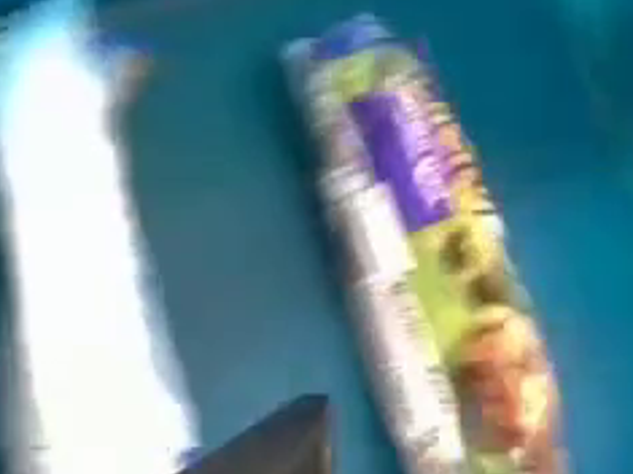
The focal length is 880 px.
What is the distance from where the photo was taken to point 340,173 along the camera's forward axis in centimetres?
20.5

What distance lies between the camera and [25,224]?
153 mm

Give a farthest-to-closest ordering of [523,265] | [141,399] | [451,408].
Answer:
[523,265], [451,408], [141,399]

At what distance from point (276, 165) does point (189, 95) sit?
0.02 meters

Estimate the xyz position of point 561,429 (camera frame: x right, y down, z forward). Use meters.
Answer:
(0.066, 0.052, 0.225)

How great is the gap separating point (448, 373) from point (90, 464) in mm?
82

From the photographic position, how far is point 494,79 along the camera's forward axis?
0.24 m

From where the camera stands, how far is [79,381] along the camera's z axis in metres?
0.15

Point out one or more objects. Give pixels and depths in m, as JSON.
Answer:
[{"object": "pale silvery-blue bar", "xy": [63, 286], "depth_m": 0.150}]

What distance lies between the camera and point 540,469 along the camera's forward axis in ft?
0.63

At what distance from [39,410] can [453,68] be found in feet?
0.46

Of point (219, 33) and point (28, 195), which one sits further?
point (219, 33)

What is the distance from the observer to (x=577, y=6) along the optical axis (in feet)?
0.83

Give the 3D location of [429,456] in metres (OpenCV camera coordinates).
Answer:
(0.025, 0.049, 0.190)

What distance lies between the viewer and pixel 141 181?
0.19 m

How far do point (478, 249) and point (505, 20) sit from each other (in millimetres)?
82

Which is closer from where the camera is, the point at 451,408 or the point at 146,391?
the point at 146,391

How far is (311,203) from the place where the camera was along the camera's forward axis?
20.9 cm
